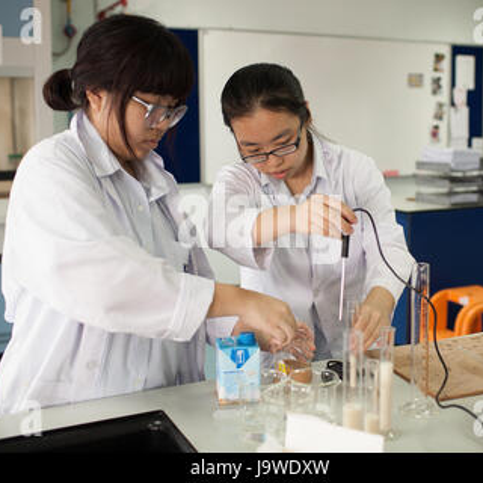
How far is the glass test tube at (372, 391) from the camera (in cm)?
104.3
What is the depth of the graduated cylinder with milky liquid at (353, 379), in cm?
106.2
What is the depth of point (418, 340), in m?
1.212
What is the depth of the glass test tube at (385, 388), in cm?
105.7
